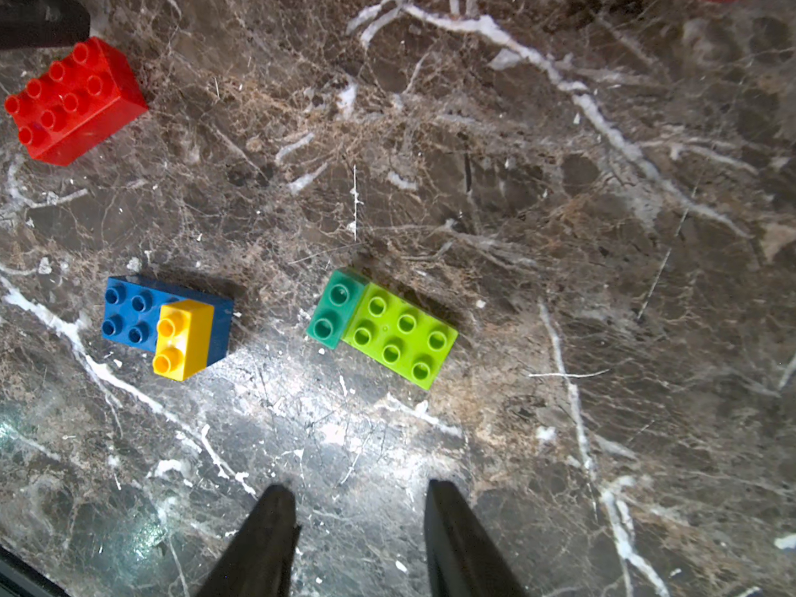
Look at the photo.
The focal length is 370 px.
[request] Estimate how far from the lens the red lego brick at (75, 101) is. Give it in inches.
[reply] 7.3 inches
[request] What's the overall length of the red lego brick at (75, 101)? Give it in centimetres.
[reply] 6.7 centimetres
